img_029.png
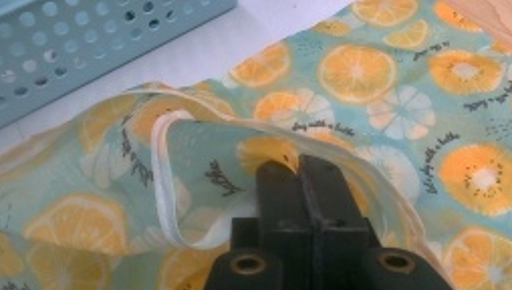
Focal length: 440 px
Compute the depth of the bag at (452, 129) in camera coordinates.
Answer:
About 27.1 centimeters.
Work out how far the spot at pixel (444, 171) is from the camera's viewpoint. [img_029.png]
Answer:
About 25.6 centimeters.
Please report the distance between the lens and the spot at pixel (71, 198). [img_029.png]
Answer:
About 15.4 centimeters.
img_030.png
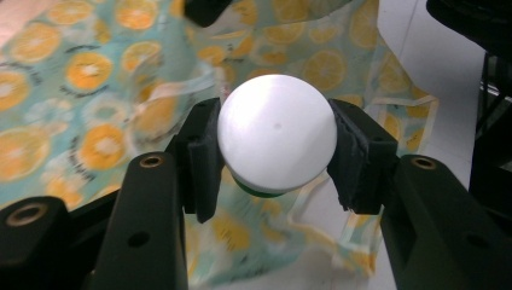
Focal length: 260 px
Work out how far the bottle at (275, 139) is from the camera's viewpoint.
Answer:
About 9.5 centimeters.
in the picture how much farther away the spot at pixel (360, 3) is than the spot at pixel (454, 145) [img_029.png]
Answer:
About 8.1 centimeters.
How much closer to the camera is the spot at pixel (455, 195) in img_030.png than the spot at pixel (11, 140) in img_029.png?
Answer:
23.9 centimeters.
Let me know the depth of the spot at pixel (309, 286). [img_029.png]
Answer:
About 8.2 centimeters.
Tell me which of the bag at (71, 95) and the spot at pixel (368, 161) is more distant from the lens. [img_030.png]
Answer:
The bag at (71, 95).
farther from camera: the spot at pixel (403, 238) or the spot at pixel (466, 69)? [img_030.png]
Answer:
The spot at pixel (466, 69).
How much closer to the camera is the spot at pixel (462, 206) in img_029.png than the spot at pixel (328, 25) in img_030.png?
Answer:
4.6 centimeters.
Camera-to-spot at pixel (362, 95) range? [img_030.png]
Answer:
About 27.6 centimeters.
